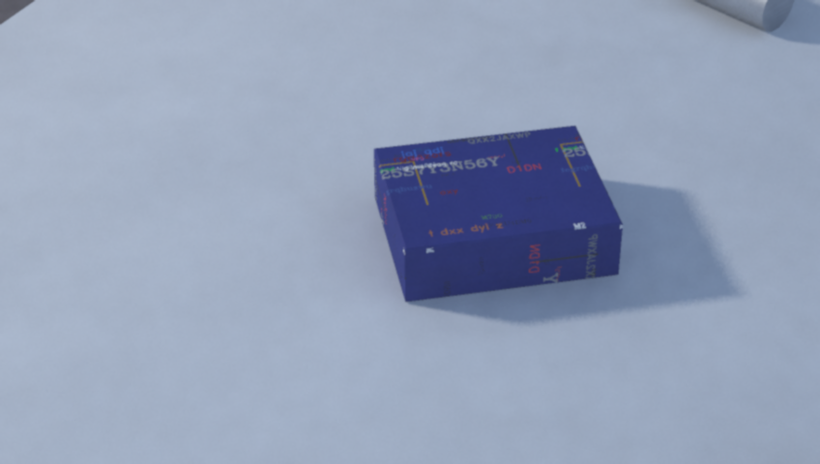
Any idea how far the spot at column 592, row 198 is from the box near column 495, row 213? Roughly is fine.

Roughly 0.04 m.

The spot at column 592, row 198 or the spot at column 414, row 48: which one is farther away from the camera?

It would be the spot at column 414, row 48.

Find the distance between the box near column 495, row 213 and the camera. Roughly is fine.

That's 0.66 m.

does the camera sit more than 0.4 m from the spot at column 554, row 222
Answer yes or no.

yes

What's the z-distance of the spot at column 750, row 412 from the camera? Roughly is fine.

Its depth is about 0.61 m.

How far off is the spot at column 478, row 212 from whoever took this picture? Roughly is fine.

Around 0.67 m.

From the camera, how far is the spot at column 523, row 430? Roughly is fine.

0.61 m or so.

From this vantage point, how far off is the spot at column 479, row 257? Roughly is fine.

Somewhere near 0.66 m.

